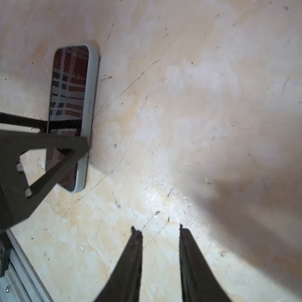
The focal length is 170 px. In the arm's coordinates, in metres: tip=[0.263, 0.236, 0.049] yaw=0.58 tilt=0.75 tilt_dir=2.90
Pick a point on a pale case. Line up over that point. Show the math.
Pale case: at (89, 100)
Spot straight below the gripper: (185, 221)
Offset right in the picture ≈ -0.101 m
Offset up in the picture ≈ 0.101 m
Picture right, in the arm's axes = (cos(yaw), sin(yaw)) = (cos(0.58), sin(0.58)) = (0.836, 0.548)
Picture up, in the arm's axes = (-sin(yaw), cos(yaw)) = (-0.548, 0.836)
Move = offset right * picture right + offset up * picture up = -0.101 * (0.836, 0.548) + 0.101 * (-0.548, 0.836) = (-0.140, 0.029) m
Target = tip + move = (0.263, 0.236) + (-0.140, 0.029) = (0.123, 0.265) m
Distance to move = sqrt((-0.140)^2 + 0.029^2) = 0.143 m
Lined up before the move (within 0.02 m)? 0.143 >= 0.02, so no
